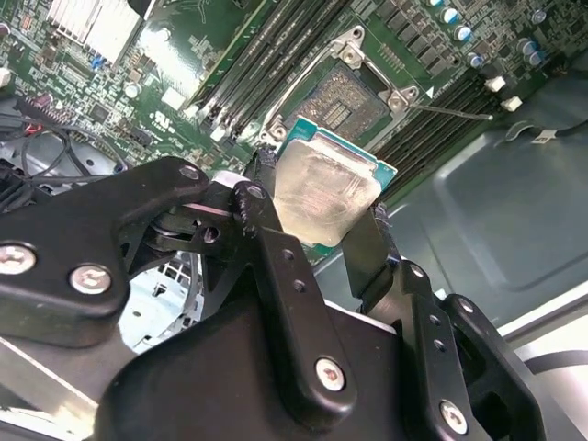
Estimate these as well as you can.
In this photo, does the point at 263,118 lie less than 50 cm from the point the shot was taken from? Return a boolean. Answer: true
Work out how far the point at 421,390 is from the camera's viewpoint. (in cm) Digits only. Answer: 7.0
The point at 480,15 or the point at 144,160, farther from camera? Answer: point at 144,160
